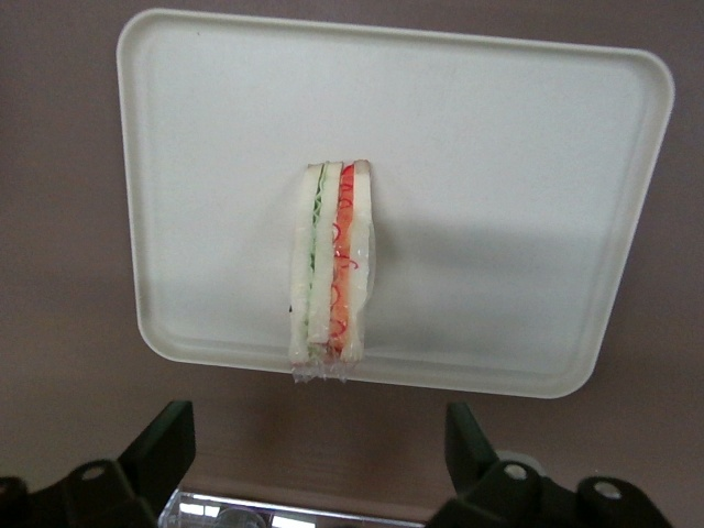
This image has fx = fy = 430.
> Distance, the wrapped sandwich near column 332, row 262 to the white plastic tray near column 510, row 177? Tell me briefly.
approx 5.6 in
